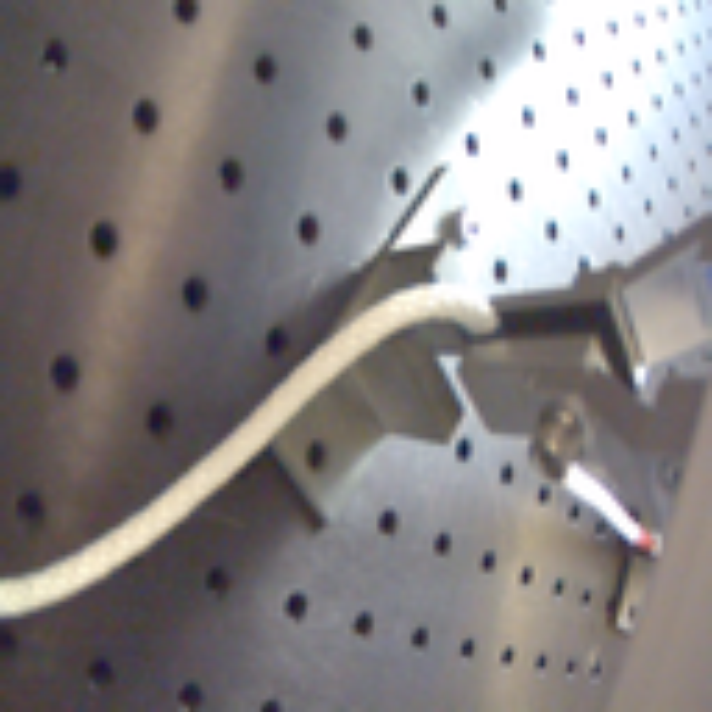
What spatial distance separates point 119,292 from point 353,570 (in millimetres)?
88

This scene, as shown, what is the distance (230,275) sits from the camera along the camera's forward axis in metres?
0.143

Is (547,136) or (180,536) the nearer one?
(180,536)

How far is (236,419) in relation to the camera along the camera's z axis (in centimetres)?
14.5

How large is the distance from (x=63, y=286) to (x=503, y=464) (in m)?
0.151

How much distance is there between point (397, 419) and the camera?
159mm

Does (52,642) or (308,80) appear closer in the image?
(52,642)

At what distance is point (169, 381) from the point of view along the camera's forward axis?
5.29 inches

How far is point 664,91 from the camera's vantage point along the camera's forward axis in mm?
285

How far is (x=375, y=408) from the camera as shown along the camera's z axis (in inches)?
6.42

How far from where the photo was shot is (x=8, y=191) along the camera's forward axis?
0.127m

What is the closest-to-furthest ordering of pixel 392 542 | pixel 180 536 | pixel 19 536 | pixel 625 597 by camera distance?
pixel 19 536, pixel 180 536, pixel 392 542, pixel 625 597

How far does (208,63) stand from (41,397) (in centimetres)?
7.3

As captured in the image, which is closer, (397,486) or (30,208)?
(30,208)

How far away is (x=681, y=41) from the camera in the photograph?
304 millimetres

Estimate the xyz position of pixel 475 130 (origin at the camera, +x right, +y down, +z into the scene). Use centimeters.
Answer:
(3.9, -5.9, 19.3)

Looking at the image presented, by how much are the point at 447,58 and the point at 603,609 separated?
19.9 centimetres

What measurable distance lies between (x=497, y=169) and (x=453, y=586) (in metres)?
0.110

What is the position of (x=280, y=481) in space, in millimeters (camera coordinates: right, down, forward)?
(-21, 24, 153)

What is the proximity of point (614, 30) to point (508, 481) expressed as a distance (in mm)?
179

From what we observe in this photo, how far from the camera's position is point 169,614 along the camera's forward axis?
0.441 ft

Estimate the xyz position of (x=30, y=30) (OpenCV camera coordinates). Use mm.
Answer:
(-75, -56, 111)

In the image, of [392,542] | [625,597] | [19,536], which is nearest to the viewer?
[19,536]
